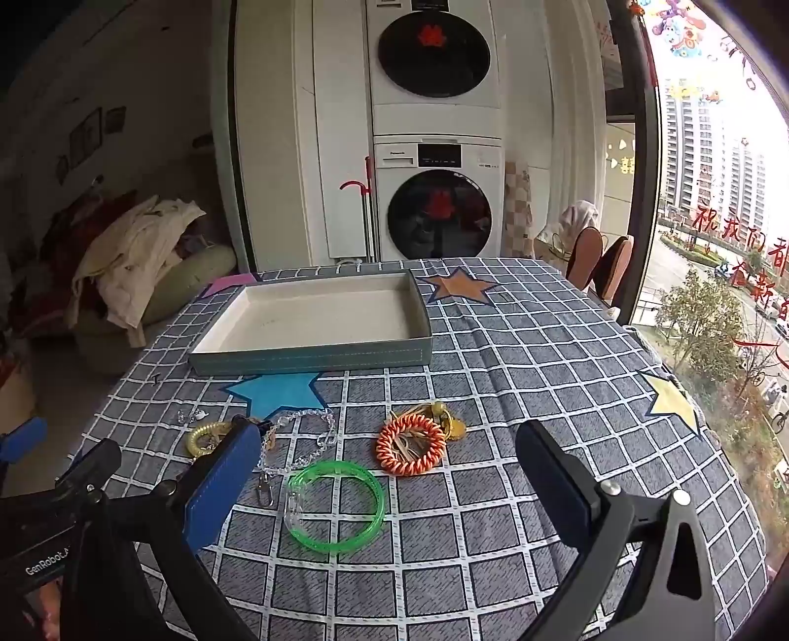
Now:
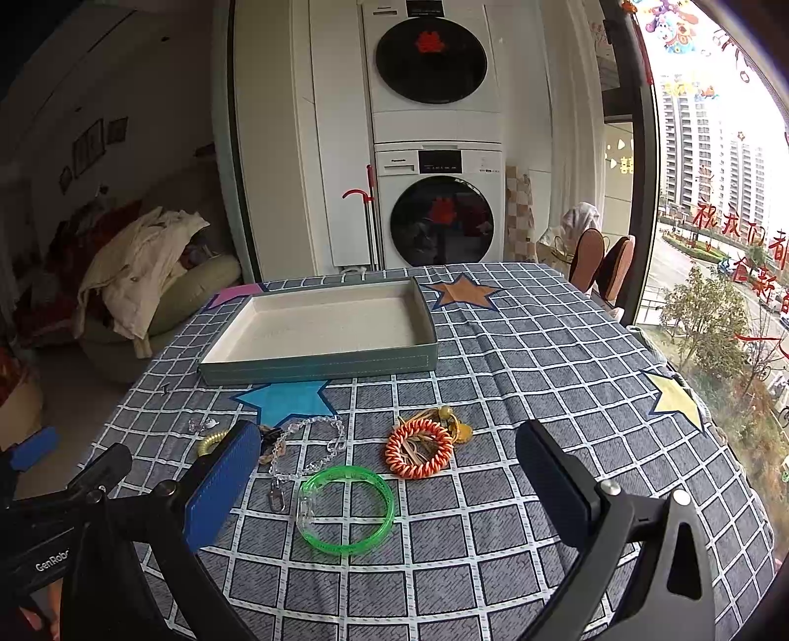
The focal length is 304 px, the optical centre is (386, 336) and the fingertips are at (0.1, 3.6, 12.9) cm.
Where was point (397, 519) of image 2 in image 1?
[387, 517]
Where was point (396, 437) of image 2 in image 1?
[387, 432]
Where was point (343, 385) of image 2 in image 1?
[335, 378]
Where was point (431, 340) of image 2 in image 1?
[425, 334]
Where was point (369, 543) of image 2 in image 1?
[358, 541]
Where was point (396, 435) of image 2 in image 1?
[387, 430]
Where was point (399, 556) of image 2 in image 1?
[388, 556]
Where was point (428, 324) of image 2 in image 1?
[422, 317]
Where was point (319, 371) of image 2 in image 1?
[311, 363]
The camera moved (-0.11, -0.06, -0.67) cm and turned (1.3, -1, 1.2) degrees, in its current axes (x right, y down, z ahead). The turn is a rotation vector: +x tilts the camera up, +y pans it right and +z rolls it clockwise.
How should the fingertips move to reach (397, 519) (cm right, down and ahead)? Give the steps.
Same point in image 1: (387, 517)
Lens distortion: too large to triangulate
Depth ~ 19.3 cm
Right of the camera ~ 0.8 cm
Down from the camera ~ 13.4 cm
Offset = (right, down, depth) - fingertips = (0.8, 13.4, 19.3) - (0.1, 3.6, 12.9) = (0.7, 9.8, 6.4) cm
Would the fingertips close on that exact spot? no
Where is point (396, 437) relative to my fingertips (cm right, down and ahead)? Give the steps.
Same point in image 1: (387, 432)
Lens distortion: small
Without the rotation = (387, 432) rotated by (-1.3, 1, -1.2) degrees = (394, 440)
Shift in y = 440 - 437 = 3 px, too small to triangulate
Depth ~ 24.3 cm
Right of the camera ~ 0.8 cm
Down from the camera ~ 8.4 cm
Offset = (right, down, depth) - fingertips = (0.8, 8.4, 24.3) - (0.1, 3.6, 12.9) = (0.7, 4.8, 11.4) cm
Would the fingertips close on that exact spot? no
